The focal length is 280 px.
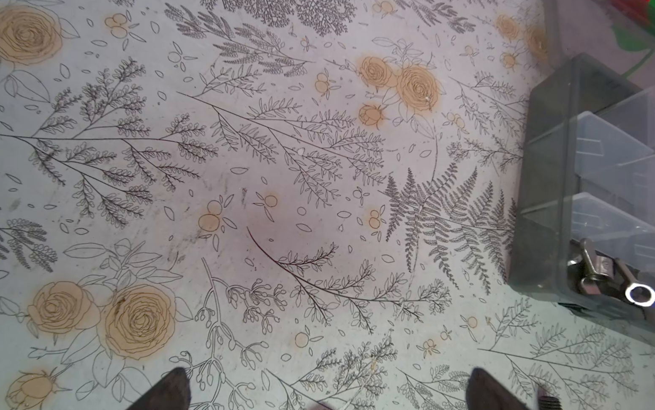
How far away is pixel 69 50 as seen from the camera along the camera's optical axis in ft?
0.631

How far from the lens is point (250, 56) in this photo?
0.736 feet

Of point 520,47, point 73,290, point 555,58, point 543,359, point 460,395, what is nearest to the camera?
point 73,290

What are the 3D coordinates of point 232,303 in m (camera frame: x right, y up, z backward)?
(-0.061, -0.059, -0.180)

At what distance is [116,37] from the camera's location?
0.662ft

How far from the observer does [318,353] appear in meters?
0.185

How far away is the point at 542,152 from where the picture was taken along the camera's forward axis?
24.6cm

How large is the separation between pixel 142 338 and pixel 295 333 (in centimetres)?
9.0

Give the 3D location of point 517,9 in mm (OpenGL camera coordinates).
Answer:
(206, 197, -319)

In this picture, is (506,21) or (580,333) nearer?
(580,333)

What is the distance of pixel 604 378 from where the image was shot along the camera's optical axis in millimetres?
238

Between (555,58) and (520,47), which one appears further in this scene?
(520,47)

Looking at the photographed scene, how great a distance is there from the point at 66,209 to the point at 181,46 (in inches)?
4.98

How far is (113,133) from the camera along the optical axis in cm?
18.7

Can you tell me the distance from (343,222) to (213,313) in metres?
0.104

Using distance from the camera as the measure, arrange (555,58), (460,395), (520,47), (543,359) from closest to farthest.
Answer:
(460,395) < (543,359) < (555,58) < (520,47)

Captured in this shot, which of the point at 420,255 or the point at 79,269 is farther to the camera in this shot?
the point at 420,255

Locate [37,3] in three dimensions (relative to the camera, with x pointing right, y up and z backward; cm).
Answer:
(-18.9, 12.3, -19.4)

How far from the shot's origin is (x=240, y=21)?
0.229m

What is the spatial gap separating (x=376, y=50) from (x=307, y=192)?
139 mm

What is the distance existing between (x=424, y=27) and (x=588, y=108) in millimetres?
183

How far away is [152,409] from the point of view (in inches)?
2.92

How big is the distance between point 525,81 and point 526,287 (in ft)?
0.659
